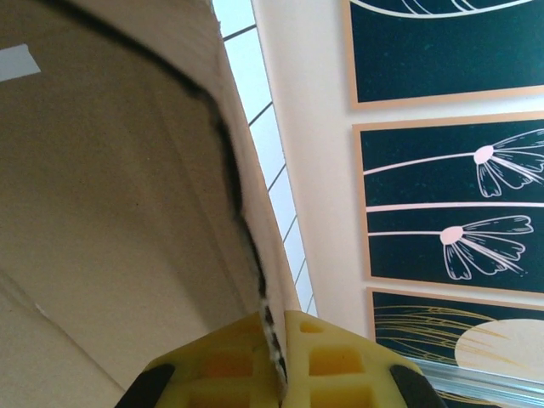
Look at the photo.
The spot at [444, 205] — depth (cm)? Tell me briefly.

The spot at [444, 205] lies at roughly 52.4 cm from the camera.

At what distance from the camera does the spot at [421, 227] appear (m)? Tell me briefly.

The distance from the camera to the spot at [421, 227] is 0.562 m.

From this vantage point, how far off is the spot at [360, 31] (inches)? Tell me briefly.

Along the camera's viewing axis, the spot at [360, 31] is 16.7 in out.

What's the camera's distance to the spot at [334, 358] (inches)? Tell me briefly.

The depth of the spot at [334, 358] is 2.8 in.

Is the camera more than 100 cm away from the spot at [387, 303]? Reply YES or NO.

NO

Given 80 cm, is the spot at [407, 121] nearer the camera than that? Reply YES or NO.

YES

